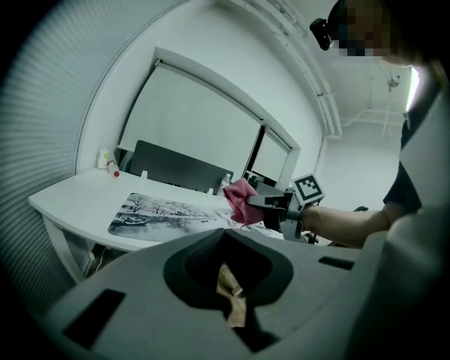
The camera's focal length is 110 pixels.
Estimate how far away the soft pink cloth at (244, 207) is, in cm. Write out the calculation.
Actual span ≈ 12.1 cm
Edges: (236, 181), (250, 224)
Span in the image = √((250 − 236)² + (224 − 181)²) = 45 px
Depth = focal length × actual span ÷ span in the image = 110 × 12.1 ÷ 45 = 29.6 cm
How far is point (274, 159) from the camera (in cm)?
157.7
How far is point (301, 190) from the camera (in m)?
0.209
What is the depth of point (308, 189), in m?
0.203
